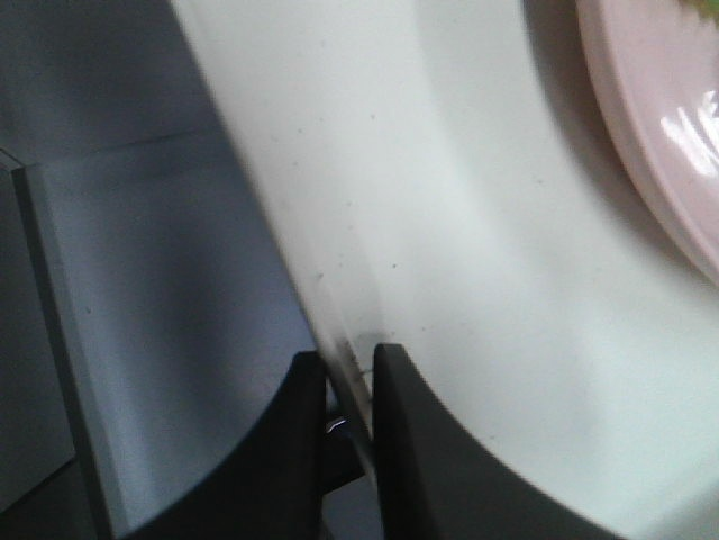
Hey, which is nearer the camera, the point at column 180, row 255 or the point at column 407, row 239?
The closer one is the point at column 407, row 239.

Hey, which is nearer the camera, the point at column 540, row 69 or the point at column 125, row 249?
The closer one is the point at column 540, row 69.

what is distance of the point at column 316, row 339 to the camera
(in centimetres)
About 14.1 centimeters from the camera.

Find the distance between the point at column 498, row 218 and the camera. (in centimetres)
Roughly 15.2 centimeters.

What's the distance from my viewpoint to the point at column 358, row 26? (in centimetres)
Somewhere near 14.5 centimeters.

